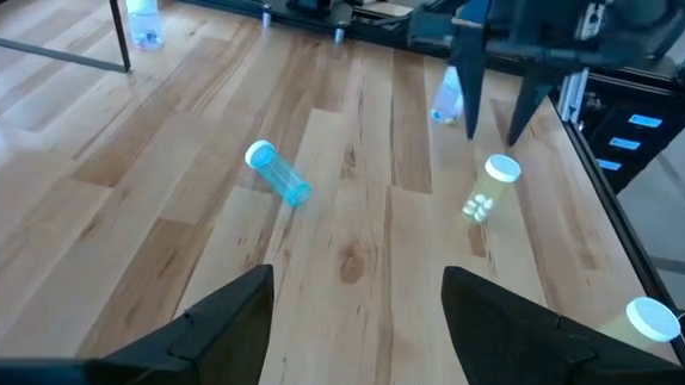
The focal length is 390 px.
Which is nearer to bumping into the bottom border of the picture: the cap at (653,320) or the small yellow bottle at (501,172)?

the cap

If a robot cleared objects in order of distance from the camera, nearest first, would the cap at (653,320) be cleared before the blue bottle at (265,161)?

yes

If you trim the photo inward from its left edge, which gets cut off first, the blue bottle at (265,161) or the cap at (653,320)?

the blue bottle

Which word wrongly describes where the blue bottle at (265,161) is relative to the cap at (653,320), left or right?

right

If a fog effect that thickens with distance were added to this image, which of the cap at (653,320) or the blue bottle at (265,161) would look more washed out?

the blue bottle

